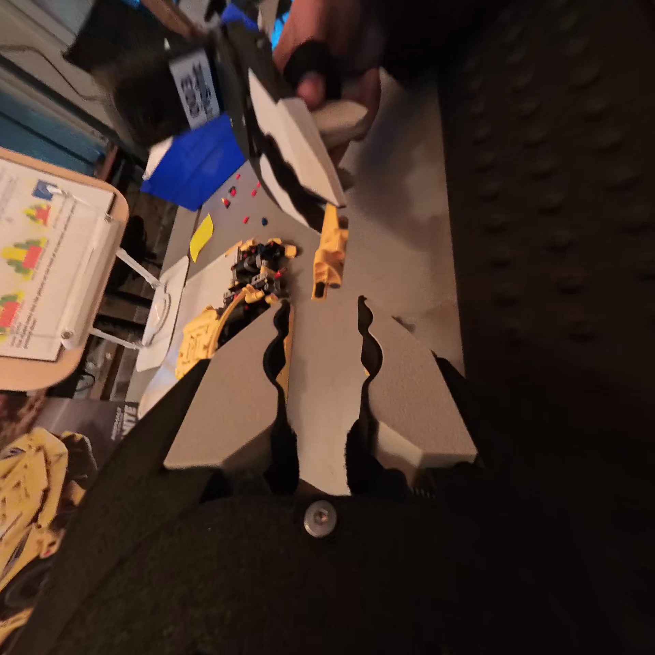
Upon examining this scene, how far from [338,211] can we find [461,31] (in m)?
0.15

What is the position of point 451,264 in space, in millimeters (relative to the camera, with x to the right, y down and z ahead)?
(82, -42, 182)

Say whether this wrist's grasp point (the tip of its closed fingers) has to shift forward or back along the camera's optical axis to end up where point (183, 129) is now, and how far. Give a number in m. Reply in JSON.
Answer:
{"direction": "forward", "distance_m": 0.057}

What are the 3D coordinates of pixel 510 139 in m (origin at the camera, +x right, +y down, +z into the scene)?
(0.104, -0.107, 0.157)

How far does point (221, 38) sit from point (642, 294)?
26.0 centimetres

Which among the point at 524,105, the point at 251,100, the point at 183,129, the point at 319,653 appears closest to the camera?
the point at 319,653

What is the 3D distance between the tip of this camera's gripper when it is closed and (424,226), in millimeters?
106

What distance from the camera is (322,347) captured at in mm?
240

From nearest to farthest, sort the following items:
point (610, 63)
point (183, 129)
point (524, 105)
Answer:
point (610, 63)
point (524, 105)
point (183, 129)

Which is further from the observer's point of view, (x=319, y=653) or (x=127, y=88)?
(x=127, y=88)

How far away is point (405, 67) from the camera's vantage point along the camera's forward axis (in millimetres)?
231

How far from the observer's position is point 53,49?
3273mm

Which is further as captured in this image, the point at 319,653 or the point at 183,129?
the point at 183,129

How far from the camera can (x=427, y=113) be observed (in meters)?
0.23

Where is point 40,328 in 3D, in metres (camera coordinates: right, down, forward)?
(-0.395, 0.001, 0.378)

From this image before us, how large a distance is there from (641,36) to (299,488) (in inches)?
12.72

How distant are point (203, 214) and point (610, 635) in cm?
67.1

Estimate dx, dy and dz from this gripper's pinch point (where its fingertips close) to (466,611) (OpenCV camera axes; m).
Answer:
(0.020, 0.056, -0.113)

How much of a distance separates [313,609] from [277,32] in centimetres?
82.3

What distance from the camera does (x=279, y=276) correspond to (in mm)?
285

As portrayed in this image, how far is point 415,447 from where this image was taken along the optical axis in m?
0.07

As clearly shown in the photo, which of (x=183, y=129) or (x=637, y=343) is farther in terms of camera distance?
(x=183, y=129)

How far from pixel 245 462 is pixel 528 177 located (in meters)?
0.18

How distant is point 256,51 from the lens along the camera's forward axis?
0.487ft

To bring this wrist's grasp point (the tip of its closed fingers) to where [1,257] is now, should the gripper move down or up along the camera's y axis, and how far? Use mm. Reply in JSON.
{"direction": "up", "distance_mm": 82}

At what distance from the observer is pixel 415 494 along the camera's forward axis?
6.6 cm

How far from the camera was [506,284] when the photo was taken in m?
0.14
